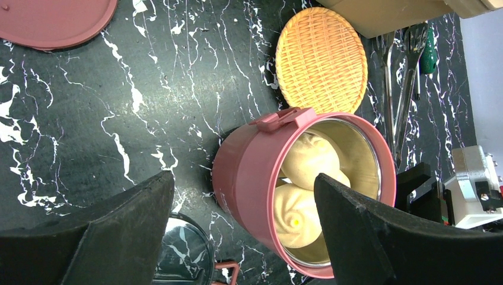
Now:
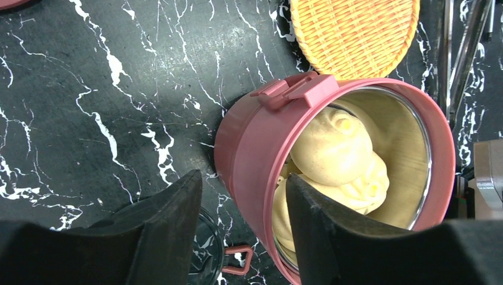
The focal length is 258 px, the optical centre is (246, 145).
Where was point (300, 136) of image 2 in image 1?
[290, 150]
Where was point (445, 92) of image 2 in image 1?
[391, 137]
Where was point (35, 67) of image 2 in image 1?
[73, 94]
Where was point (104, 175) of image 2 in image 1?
[114, 188]
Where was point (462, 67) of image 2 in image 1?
[402, 118]
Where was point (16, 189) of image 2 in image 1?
[34, 197]
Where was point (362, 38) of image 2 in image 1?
[327, 90]
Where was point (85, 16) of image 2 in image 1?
[118, 58]
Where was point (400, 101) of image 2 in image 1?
[356, 130]
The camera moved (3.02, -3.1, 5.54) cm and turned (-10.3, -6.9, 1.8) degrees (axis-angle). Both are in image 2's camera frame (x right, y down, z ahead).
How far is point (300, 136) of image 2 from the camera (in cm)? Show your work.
Same point in image 1: (290, 150)
Lens distortion: small
Without the rotation = (290, 150) rotated by (10.3, 6.9, -1.8) degrees = (323, 101)
Disparity in y = 101 - 136 = -35 px
Pixels from centre = 101 - 145 = -44 px
Depth = (focal length * move down - pixels from centre * move ahead) / disparity = (258 * (-3.1) - (-44) * 5.54) / (-35) = (-799.8 - (-243.76)) / (-35) = -556.04 / (-35) = 15.9 cm
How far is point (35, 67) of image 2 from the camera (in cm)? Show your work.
Same point in image 1: (73, 94)
Lens distortion: small
Without the rotation = (73, 94) rotated by (10.3, 6.9, -1.8) degrees = (106, 54)
Disparity in x = 106 - 35 = 71 px
Pixels from centre = 106 - 246 = -140 px
Depth = (focal length * move right - pixels from centre * move ahead) / disparity = (258 * 3.02 - (-140) * 5.54) / 71 = (779.16 - (-775.6)) / 71 = 1554.76 / 71 = 21.9 cm
